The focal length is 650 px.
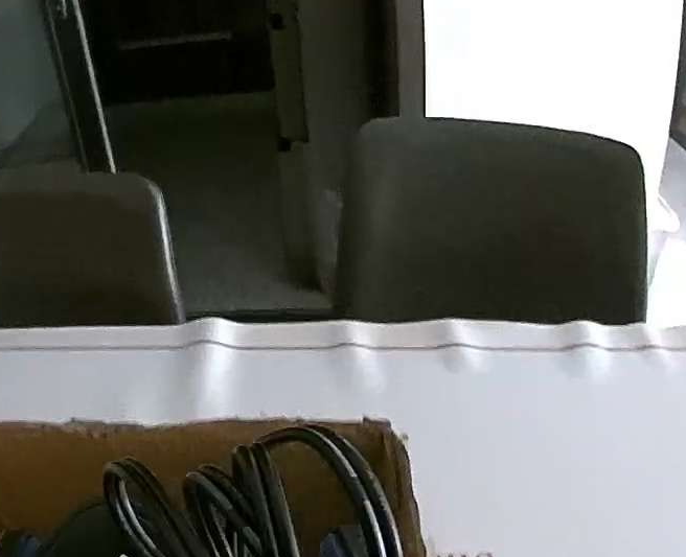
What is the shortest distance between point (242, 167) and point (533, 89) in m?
1.468

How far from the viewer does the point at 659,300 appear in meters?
1.927

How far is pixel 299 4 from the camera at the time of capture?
1.411 m

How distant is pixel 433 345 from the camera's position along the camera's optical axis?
1.875 ft

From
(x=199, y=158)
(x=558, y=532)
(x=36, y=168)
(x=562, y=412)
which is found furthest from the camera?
(x=199, y=158)

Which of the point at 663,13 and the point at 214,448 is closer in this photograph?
the point at 214,448

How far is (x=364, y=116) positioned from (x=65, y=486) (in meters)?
1.381

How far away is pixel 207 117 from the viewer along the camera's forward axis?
304.6 centimetres

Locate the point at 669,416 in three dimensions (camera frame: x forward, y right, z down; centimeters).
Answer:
(50.2, 29.0, 10.4)

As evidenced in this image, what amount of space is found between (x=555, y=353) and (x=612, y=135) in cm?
100.7

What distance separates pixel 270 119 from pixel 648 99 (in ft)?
6.454

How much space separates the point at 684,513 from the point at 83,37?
4.573 ft

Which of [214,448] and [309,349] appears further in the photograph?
[309,349]

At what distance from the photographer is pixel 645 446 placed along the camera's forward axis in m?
0.475

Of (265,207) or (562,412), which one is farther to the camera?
(265,207)

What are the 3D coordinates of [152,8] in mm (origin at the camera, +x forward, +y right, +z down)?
(2862, -846, -1343)

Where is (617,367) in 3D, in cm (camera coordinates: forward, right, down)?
(55.3, 25.6, 7.0)

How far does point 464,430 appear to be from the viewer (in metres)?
0.489

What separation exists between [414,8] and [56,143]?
0.893 m

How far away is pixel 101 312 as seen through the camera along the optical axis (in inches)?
24.35

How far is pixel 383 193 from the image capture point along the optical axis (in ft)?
2.424

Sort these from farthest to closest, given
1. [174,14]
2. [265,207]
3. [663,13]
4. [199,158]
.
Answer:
[174,14], [199,158], [265,207], [663,13]

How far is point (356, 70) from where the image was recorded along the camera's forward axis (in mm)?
1502
